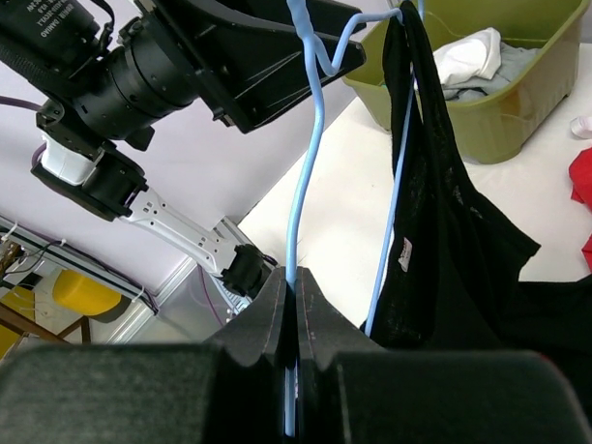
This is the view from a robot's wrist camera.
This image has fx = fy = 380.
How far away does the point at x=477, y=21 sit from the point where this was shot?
75.5 cm
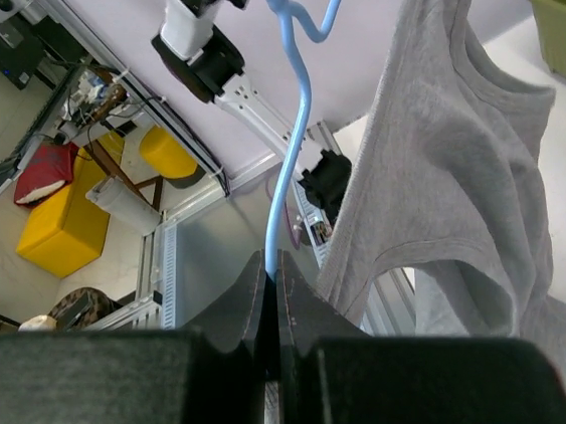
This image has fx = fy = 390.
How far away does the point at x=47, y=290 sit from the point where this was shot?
260.0 cm
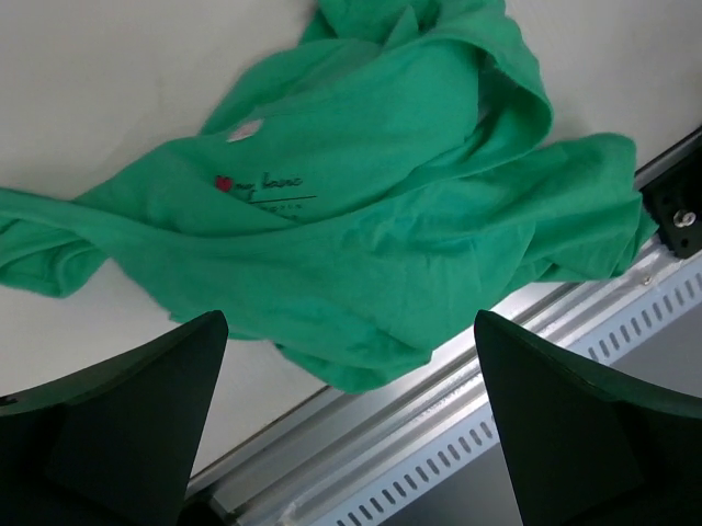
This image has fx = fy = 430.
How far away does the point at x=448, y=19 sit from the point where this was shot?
22.7 cm
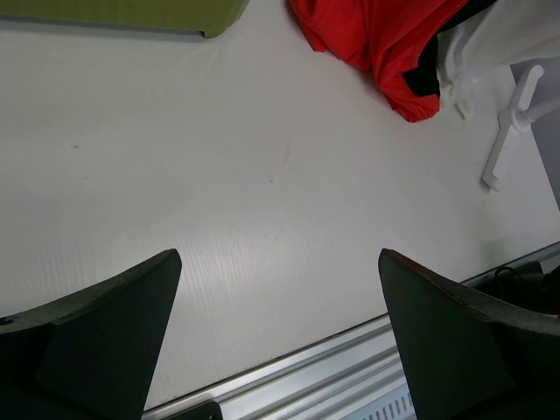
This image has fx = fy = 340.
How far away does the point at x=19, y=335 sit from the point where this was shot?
6.1 cm
